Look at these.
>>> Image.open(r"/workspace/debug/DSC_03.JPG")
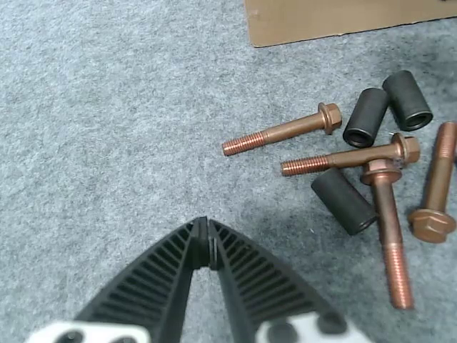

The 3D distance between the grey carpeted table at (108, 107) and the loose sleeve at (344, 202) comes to 0.132 meters.
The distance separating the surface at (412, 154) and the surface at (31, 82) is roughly 0.207 meters.
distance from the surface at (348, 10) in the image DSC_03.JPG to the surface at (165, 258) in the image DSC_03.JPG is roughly 0.176 meters
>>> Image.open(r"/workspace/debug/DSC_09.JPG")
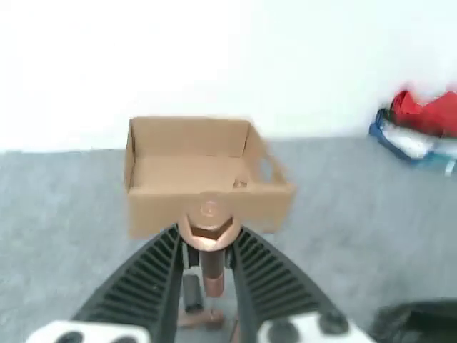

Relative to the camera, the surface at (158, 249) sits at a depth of 0.108 meters.
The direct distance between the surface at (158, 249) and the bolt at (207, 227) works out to 0.018 meters.
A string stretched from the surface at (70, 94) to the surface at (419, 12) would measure 0.580 meters.
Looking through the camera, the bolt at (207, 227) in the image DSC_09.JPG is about 0.110 meters away.
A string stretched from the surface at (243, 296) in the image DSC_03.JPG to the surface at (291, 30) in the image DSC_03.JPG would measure 0.156 meters.
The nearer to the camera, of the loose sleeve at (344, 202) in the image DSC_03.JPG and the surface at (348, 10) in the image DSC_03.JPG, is the loose sleeve at (344, 202) in the image DSC_03.JPG.
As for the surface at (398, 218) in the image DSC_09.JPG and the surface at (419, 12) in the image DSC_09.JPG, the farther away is the surface at (419, 12) in the image DSC_09.JPG.
